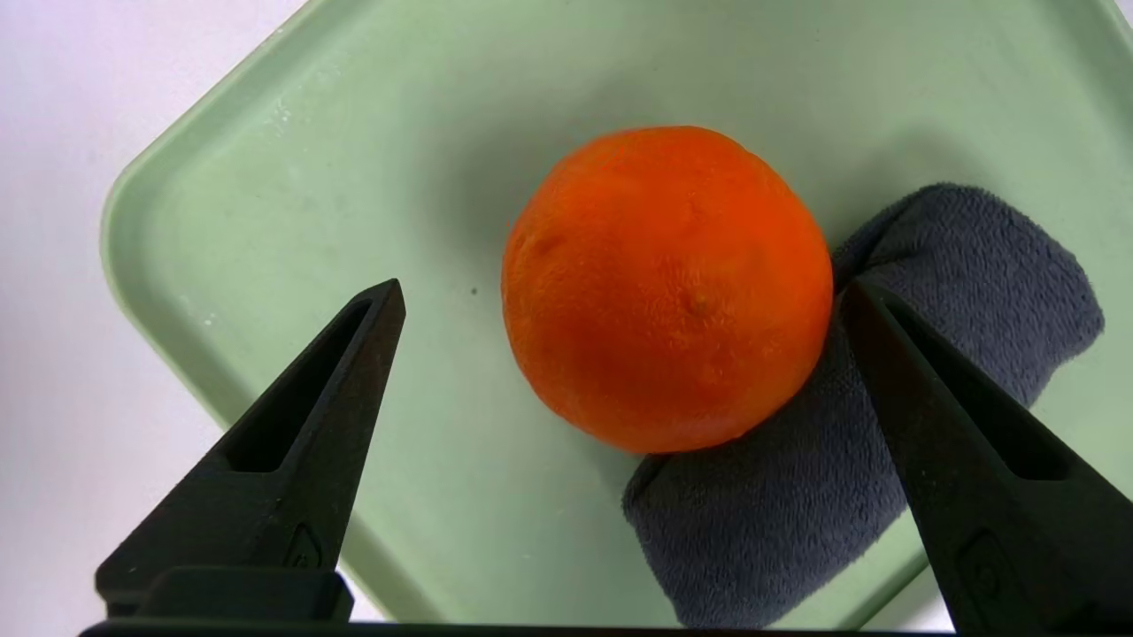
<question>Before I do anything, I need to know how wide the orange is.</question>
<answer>6.6 centimetres</answer>
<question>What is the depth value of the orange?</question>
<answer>10.1 centimetres</answer>
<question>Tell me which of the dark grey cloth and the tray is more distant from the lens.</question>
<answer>The tray</answer>
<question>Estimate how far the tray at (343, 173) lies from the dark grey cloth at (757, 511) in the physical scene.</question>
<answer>14.9 centimetres</answer>
